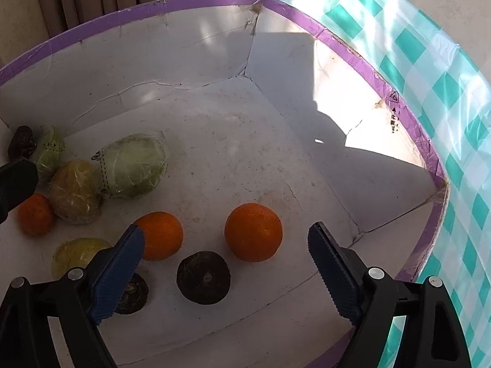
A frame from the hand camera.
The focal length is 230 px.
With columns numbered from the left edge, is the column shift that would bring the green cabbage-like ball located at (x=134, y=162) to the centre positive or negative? positive
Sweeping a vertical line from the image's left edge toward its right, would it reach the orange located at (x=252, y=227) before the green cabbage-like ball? no
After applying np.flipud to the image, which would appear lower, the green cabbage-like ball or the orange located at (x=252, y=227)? the green cabbage-like ball
